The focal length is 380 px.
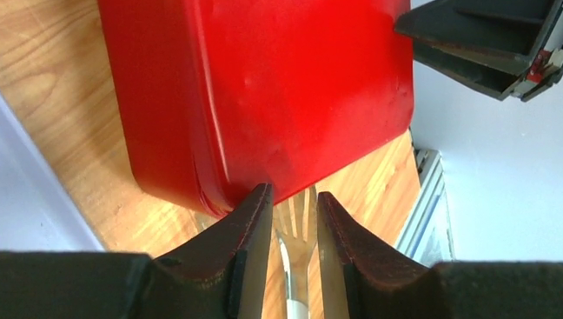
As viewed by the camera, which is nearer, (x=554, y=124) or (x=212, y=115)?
(x=212, y=115)

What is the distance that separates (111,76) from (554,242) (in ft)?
2.128

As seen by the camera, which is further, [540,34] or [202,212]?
[540,34]

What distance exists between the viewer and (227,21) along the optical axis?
0.135m

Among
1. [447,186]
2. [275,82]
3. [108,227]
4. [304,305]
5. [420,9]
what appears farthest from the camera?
[447,186]

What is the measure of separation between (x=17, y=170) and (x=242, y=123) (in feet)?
0.293

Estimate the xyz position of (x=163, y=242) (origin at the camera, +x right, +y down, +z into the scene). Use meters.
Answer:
(-0.064, 0.045, 0.208)

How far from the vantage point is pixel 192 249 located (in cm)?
8.5

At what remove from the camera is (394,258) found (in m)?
0.079

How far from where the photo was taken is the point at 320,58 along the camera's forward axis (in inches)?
6.93

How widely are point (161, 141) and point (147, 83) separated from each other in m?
0.025

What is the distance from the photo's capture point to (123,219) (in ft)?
0.617

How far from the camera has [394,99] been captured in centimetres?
23.8

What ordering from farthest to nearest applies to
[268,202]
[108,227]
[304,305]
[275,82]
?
1. [304,305]
2. [108,227]
3. [275,82]
4. [268,202]

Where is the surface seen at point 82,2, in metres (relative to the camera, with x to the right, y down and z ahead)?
(-0.085, -0.067, 0.159)

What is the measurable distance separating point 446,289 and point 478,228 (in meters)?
0.687

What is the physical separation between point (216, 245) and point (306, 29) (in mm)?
114

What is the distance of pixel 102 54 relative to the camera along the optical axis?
0.168 meters

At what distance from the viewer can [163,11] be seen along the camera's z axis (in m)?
0.132

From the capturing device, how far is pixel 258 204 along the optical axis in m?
0.121

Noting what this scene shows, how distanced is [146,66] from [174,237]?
0.337ft

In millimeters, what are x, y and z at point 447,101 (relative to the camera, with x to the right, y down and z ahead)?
(225, -79, 496)
